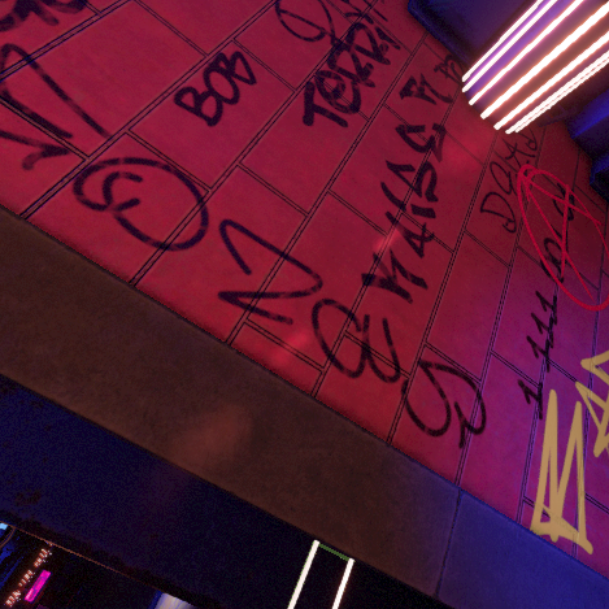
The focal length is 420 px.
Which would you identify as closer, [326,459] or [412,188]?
[326,459]

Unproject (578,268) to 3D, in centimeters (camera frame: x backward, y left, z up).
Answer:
(-340, -241, 32)

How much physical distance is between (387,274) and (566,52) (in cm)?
219

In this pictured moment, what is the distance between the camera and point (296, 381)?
2.12 meters

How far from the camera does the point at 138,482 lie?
3631 mm

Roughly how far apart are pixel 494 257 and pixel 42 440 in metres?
3.73

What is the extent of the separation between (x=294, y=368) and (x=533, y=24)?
9.93ft

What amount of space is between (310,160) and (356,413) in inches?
60.3

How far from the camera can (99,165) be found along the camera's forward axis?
2047 mm

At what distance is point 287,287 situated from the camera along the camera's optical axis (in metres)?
2.25

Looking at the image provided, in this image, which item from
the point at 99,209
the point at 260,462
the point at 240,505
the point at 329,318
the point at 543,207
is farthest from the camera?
the point at 240,505

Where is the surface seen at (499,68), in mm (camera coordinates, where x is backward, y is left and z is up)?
(-3124, -1578, 1910)

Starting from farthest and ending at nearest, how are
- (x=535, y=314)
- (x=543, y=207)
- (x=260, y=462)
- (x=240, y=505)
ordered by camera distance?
(x=240, y=505) > (x=543, y=207) > (x=535, y=314) > (x=260, y=462)

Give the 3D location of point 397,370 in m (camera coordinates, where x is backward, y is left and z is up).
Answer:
(-2.37, -0.55, -0.38)

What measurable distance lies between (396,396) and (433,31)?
3.22 metres

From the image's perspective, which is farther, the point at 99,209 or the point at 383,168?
the point at 383,168

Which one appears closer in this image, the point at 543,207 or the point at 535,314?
the point at 535,314

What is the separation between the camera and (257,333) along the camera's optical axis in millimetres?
2116

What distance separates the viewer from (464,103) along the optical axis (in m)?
3.41

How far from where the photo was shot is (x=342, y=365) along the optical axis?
2.25 meters

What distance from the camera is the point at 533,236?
326 cm

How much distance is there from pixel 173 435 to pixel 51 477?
93.1 inches

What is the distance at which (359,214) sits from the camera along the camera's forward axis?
2.59 m
